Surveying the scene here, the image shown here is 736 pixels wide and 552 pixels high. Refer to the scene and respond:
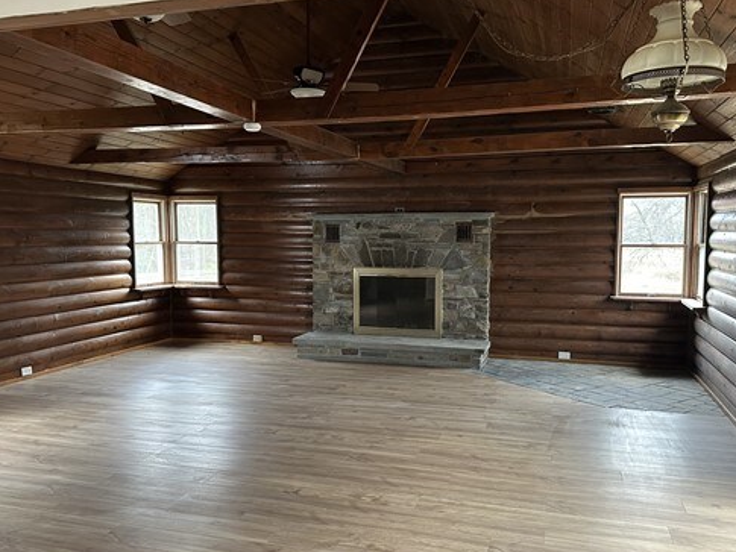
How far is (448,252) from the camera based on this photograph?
8.03 meters

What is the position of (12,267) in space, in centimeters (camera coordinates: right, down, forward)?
(-427, -10, 691)

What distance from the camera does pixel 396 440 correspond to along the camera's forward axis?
4805 millimetres

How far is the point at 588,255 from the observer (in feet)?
25.0

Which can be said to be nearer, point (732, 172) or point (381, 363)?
point (732, 172)

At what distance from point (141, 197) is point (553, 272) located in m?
6.40

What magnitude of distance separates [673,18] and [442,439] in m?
3.52

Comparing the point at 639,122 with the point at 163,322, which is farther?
the point at 163,322

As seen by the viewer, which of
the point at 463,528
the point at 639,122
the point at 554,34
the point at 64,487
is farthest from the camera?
the point at 639,122

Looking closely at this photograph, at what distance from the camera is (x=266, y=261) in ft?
30.2

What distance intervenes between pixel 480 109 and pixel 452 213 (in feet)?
12.6

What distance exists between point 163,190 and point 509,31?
6179 mm

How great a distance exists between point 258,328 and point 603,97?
22.2 feet

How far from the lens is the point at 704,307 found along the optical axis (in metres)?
6.28

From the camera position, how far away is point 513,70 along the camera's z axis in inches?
287

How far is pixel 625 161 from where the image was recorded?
736 centimetres

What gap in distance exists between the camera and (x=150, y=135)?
298 inches

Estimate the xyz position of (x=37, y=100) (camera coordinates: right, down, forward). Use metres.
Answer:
(-3.35, -1.78, 5.84)

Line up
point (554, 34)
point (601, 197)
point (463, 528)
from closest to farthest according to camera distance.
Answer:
point (463, 528), point (554, 34), point (601, 197)

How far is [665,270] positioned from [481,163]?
283 cm

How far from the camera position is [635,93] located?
10.0 feet

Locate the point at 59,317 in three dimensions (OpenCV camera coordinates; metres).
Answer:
(-4.08, 0.56, 7.58)

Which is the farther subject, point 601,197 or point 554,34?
point 601,197
